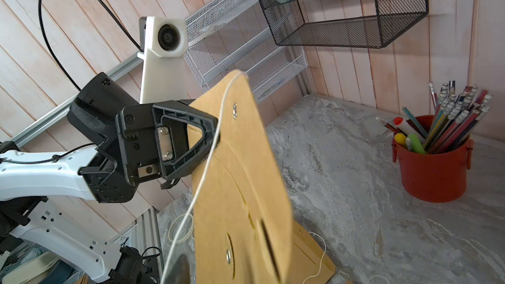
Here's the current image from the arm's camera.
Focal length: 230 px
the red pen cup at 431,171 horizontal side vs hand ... Right.
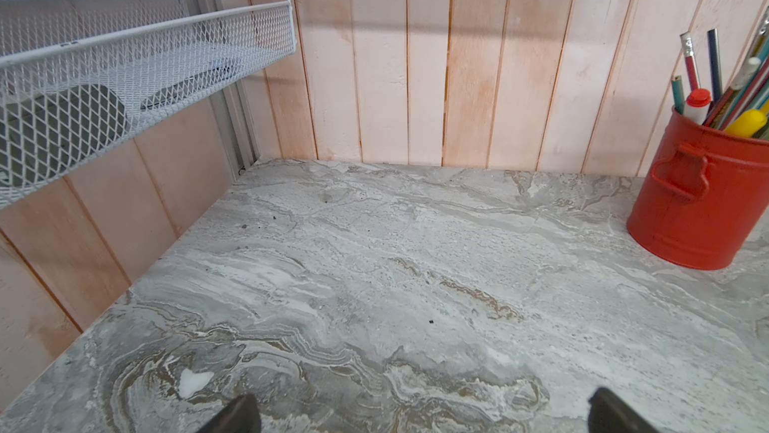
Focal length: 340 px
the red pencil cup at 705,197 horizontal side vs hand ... Right.
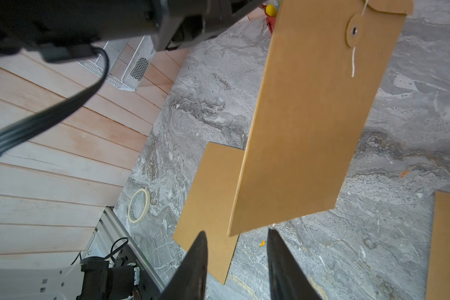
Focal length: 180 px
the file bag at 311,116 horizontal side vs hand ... Right.
